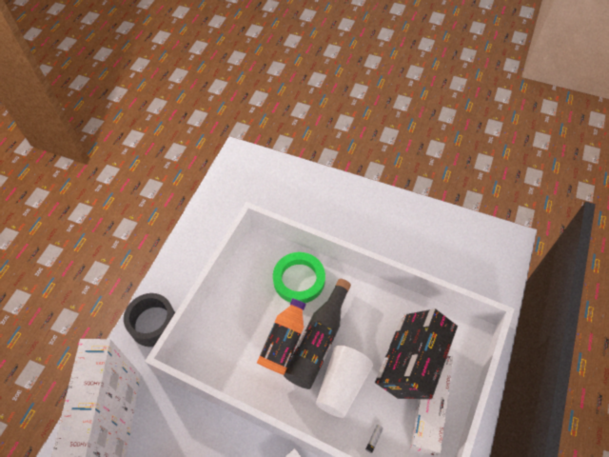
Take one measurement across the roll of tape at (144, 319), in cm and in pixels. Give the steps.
Physical size ≈ 9.9 cm
Opposite edges: (133, 338), (160, 295)
Apparent size = √((160 - 133)² + (338 - 295)²) = 51 px
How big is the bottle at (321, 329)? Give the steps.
Physical size ≈ 23.3 cm
Opposite edges: (296, 384), (344, 280)
Apparent size = √((344 - 296)² + (384 - 280)²) = 115 px
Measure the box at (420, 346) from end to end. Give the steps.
Physical size ≈ 18.0 cm
Opposite edges: (400, 398), (436, 309)
Apparent size = √((436 - 400)² + (398 - 309)²) = 96 px
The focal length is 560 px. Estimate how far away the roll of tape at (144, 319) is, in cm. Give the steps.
Distance from the camera = focal length × physical size / apparent size = 560 × 9.9 / 51 = 108.7 cm
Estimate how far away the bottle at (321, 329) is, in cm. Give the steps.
Distance from the camera = focal length × physical size / apparent size = 560 × 23.3 / 115 = 113.5 cm
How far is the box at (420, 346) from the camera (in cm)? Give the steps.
Distance from the camera = focal length × physical size / apparent size = 560 × 18.0 / 96 = 105.0 cm
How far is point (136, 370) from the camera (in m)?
1.088
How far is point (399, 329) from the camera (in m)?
1.107
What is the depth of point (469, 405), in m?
1.075
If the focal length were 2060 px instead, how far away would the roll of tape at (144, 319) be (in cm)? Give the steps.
Distance from the camera = focal length × physical size / apparent size = 2060 × 9.9 / 51 = 399.9 cm
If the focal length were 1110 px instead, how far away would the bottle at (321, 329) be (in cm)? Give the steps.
Distance from the camera = focal length × physical size / apparent size = 1110 × 23.3 / 115 = 224.9 cm
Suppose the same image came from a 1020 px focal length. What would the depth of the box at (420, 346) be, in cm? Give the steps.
Distance from the camera = focal length × physical size / apparent size = 1020 × 18.0 / 96 = 191.2 cm
